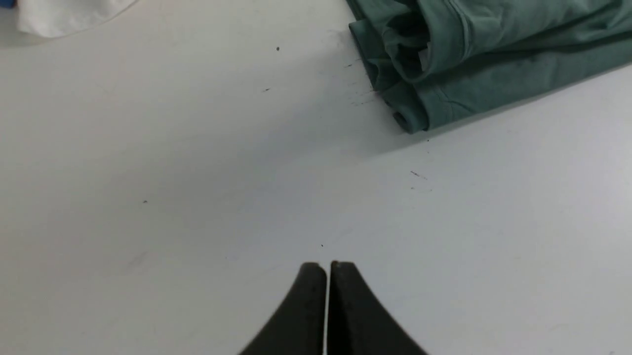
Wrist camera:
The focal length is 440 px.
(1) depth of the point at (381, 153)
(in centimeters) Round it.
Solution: 37 centimeters
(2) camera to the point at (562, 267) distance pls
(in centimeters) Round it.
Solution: 33 centimeters
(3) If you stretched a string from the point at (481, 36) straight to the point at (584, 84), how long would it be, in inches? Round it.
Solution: 4 inches
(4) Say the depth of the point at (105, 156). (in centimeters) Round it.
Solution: 39 centimeters
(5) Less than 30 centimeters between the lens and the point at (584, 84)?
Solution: Nope
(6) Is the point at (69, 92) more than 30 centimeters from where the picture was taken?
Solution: Yep
